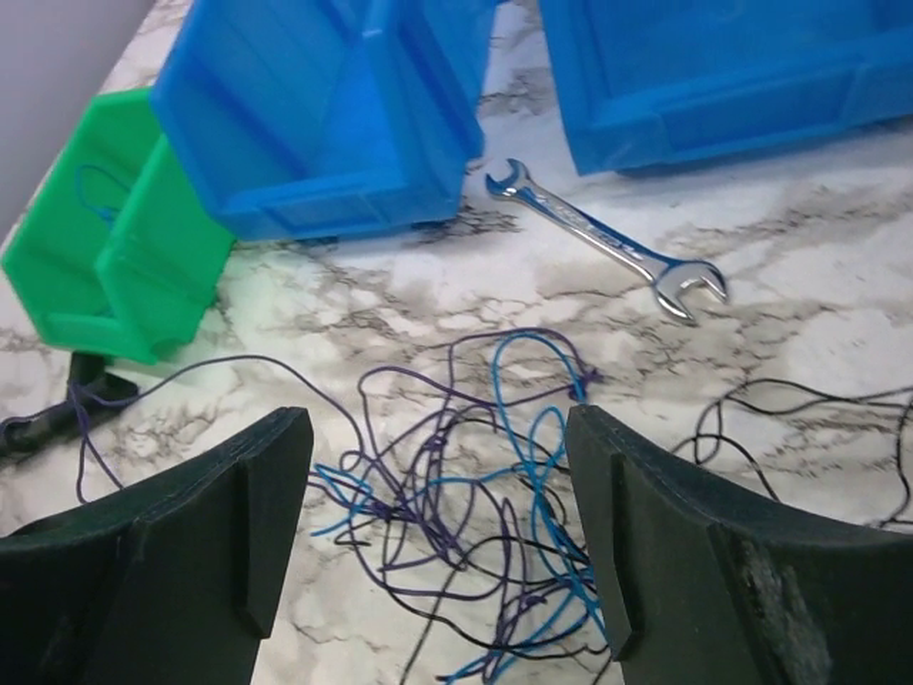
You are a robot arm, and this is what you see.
For someone facing the lens head-on, which arm, left or right, would have to reach across their body to touch the wrench at (671, 277)?

Right.

After a horizontal flip (left swapped with right), which half of the image would the green bin at (116, 257) be in, right or left?

Right.

